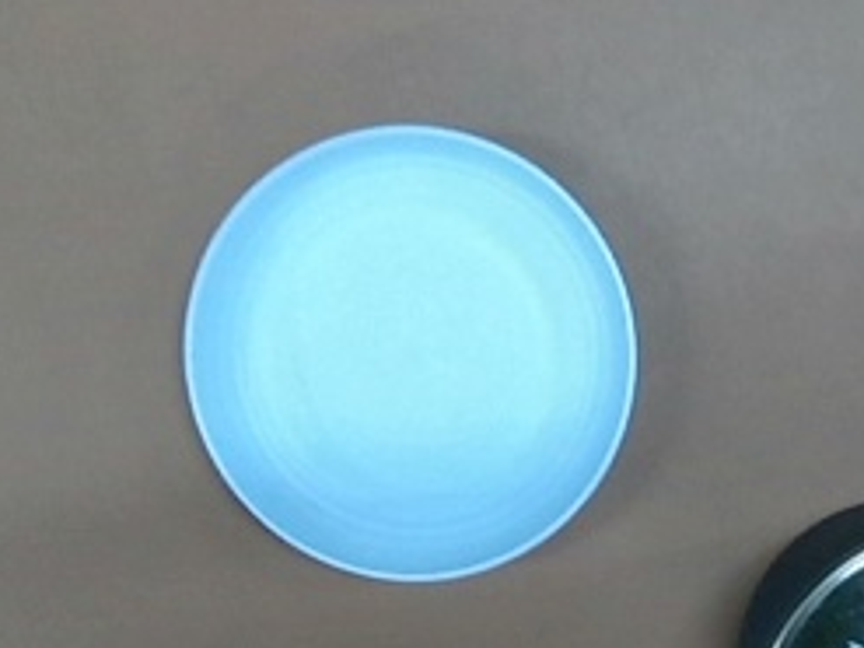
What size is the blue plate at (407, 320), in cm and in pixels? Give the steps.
Actual size ≈ 20.1 cm
Opposite edges: (411, 127), (411, 579)
Size in the image = 579 - 127 = 452 px
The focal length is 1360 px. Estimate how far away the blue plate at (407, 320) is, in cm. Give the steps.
Distance = focal length * actual size / size in the image = 1360 * 20.1 / 452 = 60.5 cm
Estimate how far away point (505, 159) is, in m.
0.59
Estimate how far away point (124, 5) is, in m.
0.59
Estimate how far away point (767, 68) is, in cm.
59.6
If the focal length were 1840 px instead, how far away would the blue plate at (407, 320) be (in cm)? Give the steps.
Distance = focal length * actual size / size in the image = 1840 * 20.1 / 452 = 81.8 cm
